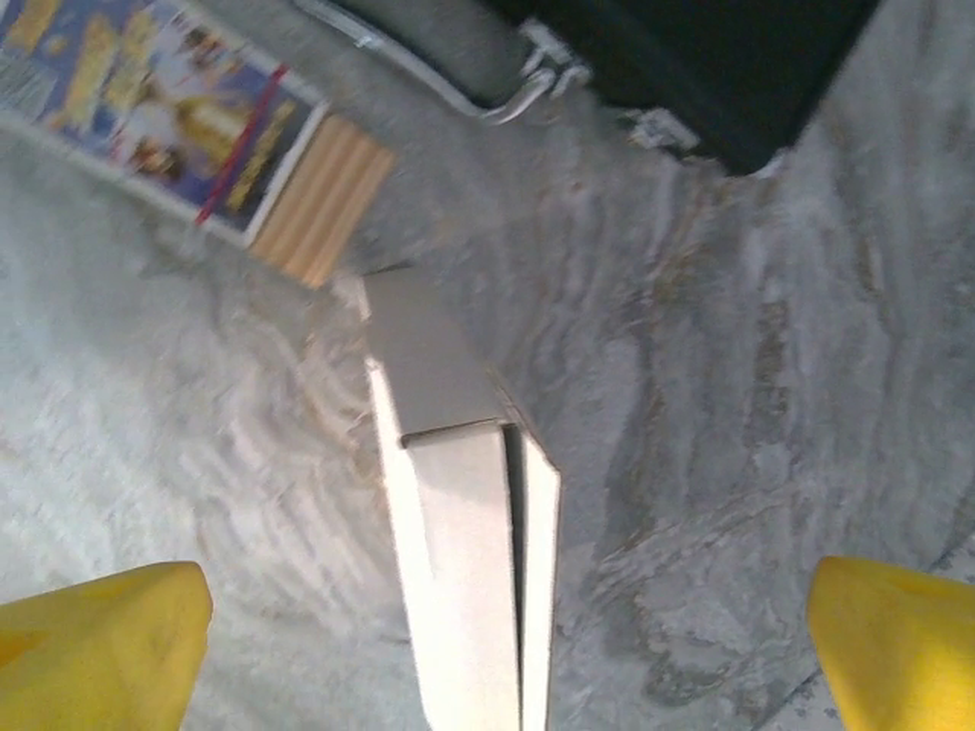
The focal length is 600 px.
Is the ribbed wooden block at pixel column 340, row 174 located left or right of the gripper in the camera view?
(a) left
(b) right
(a)
Is the box at pixel column 147, row 95 located right or left of the gripper in the camera view?
(a) right
(b) left
(b)
